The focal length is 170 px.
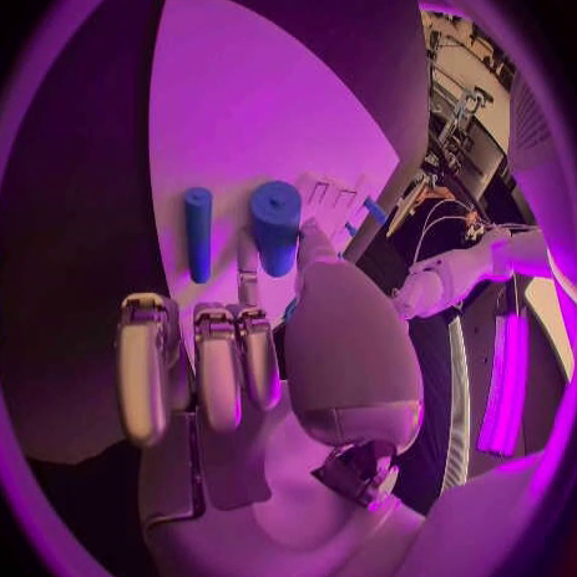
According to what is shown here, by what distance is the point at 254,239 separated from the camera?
0.121m

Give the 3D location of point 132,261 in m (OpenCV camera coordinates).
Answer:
(-0.089, -0.012, 0.070)

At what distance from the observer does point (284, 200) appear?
102 mm

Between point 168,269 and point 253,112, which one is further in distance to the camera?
point 168,269

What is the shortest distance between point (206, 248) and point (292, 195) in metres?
0.062

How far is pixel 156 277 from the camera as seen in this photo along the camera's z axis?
88mm

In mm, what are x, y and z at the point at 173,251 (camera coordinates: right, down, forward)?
(-70, -18, 87)

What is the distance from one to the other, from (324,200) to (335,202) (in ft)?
0.064

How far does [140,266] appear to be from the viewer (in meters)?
0.076

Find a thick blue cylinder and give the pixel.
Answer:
(276,223)

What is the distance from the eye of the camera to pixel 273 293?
242 millimetres

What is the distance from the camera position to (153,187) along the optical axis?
0.186ft

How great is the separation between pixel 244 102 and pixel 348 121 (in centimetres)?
9.6

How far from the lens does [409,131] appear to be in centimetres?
20.9

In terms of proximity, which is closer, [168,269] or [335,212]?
[168,269]

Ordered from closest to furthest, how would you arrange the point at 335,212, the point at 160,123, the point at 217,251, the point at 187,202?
the point at 160,123 → the point at 187,202 → the point at 217,251 → the point at 335,212

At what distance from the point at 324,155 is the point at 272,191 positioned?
5.8 cm

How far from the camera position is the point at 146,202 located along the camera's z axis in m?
0.059

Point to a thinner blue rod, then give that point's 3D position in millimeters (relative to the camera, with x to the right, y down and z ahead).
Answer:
(198, 232), at (-44, -22, 74)
